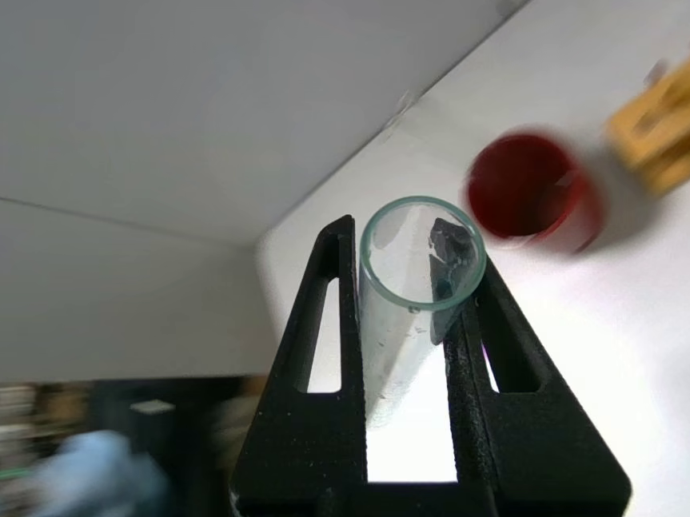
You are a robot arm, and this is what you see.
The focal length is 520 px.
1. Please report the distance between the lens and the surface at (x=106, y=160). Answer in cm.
46.9 cm
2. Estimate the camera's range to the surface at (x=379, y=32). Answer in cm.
43.9 cm
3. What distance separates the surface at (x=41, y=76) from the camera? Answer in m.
0.377 m
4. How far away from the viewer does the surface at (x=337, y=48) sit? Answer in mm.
441 mm
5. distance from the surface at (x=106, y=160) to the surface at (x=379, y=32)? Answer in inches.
10.6 in
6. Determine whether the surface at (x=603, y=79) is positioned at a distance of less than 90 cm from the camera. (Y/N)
Y
